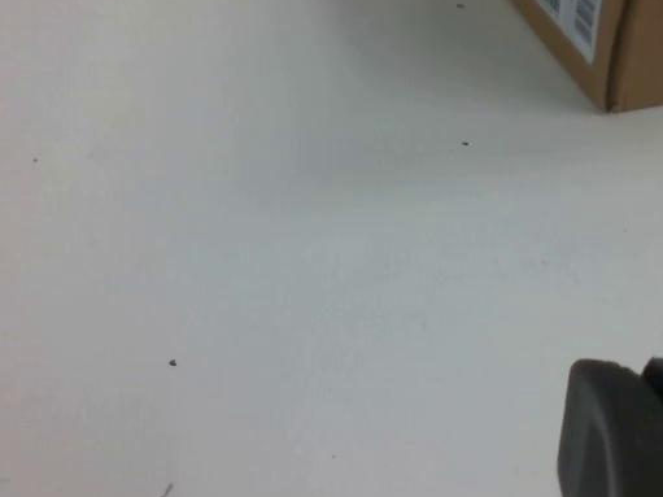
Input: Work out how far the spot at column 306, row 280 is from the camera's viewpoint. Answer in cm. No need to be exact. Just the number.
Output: 31
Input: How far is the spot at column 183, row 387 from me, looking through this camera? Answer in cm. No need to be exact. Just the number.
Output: 28
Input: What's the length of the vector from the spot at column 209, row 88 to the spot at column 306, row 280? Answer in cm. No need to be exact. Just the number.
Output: 16
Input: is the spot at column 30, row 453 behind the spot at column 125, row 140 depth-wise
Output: no
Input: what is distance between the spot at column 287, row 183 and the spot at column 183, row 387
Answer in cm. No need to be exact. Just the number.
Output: 11
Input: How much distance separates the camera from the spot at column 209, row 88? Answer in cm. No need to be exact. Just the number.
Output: 42
